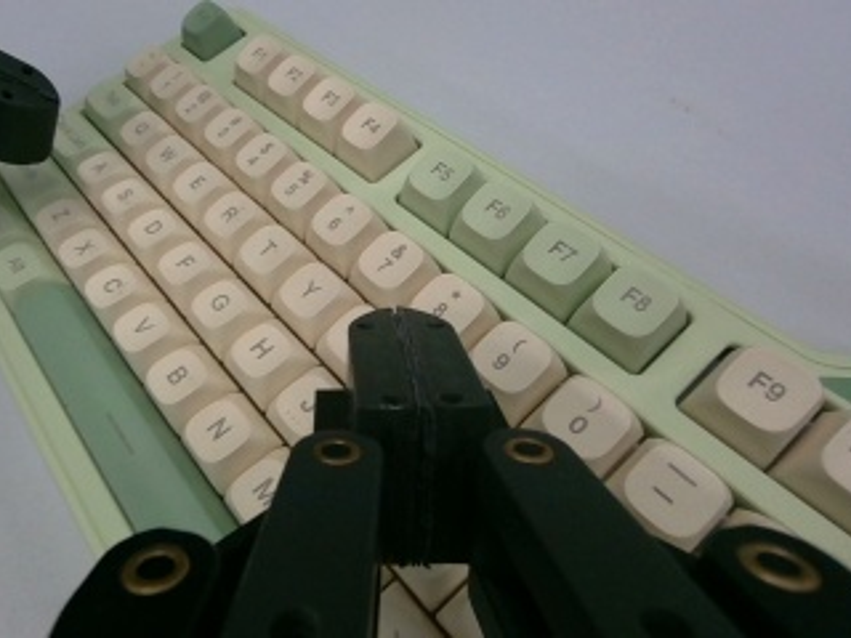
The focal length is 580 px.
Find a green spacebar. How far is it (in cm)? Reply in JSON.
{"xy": [163, 493], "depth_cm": 12.5}
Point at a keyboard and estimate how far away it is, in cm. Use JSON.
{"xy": [248, 206], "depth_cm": 16.4}
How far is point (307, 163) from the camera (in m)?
0.164
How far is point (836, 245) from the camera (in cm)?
16.4
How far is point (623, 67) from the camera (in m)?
0.219
